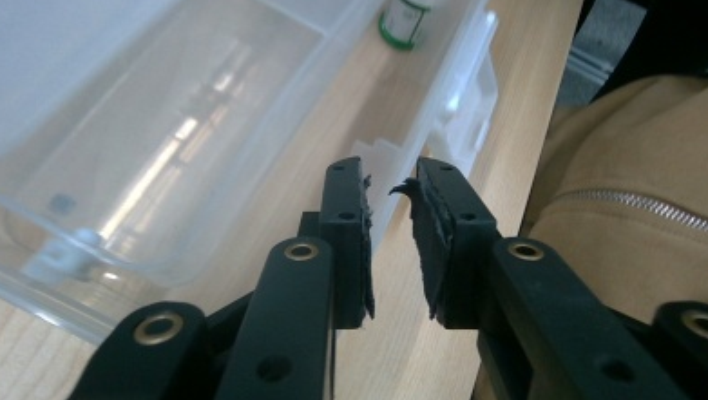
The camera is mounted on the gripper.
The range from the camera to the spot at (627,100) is 31 cm.
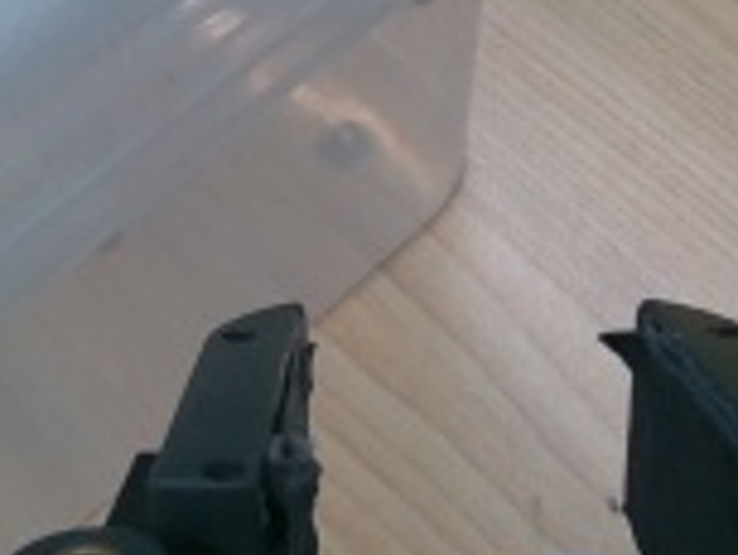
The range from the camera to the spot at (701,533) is 8 cm.
